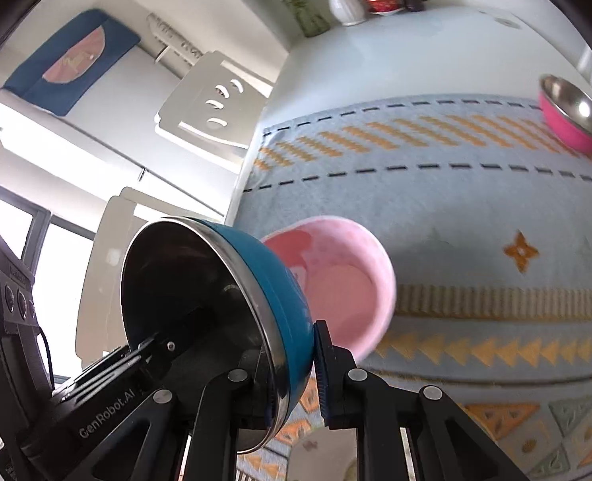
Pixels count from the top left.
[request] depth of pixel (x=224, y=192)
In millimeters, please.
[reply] 1102mm or so.
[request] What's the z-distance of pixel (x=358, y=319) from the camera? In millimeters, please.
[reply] Roughly 227mm from the viewpoint.
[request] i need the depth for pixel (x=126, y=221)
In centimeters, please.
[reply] Depth: 38cm.
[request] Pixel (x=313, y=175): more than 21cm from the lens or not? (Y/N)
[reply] Y.
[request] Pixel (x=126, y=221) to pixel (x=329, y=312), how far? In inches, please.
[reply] I get 16in.
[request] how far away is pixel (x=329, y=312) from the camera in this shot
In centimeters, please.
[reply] About 25cm from the camera.
